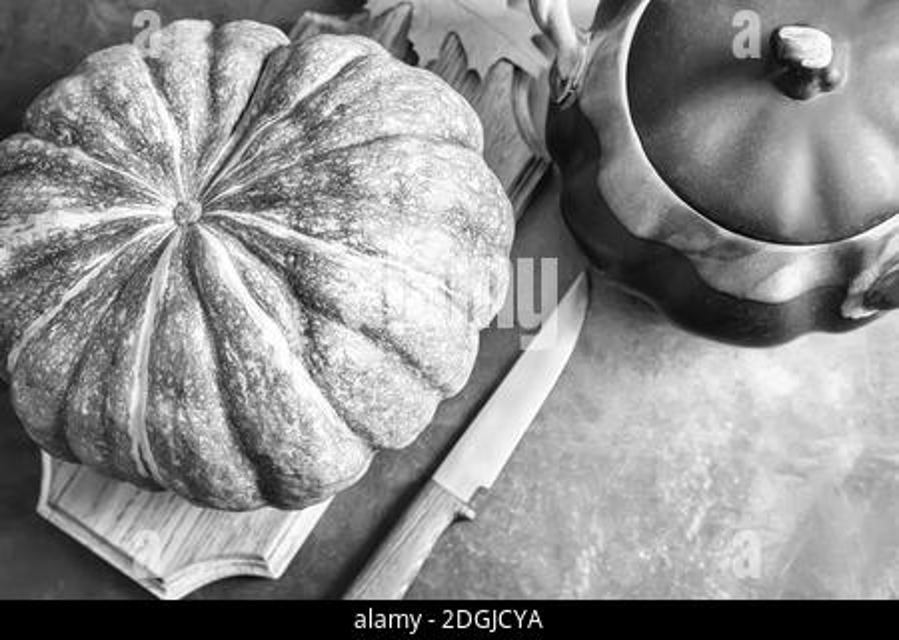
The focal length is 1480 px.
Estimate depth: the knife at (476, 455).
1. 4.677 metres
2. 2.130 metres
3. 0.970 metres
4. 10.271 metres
3

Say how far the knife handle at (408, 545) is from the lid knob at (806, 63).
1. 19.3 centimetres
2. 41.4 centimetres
2

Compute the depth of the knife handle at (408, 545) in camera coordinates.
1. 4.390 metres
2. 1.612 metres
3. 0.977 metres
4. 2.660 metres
3

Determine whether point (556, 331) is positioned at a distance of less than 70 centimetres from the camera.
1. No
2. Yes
1

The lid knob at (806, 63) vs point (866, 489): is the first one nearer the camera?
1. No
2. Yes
2

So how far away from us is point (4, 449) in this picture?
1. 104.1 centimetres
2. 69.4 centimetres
1

